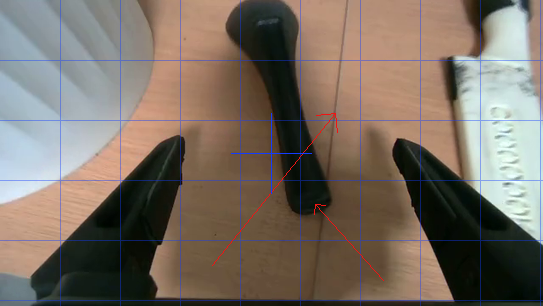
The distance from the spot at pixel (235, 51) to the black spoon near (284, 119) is 69 mm.
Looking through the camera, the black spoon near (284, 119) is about 170 mm away.
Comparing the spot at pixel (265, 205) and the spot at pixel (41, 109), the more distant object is the spot at pixel (265, 205).
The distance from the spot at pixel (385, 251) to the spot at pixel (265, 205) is 72 mm.
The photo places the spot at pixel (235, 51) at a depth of 200 mm.
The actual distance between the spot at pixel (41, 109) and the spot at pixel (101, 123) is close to 38 mm.
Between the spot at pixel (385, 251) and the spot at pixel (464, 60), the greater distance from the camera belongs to the spot at pixel (464, 60).
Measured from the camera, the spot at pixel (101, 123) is 155 mm away.
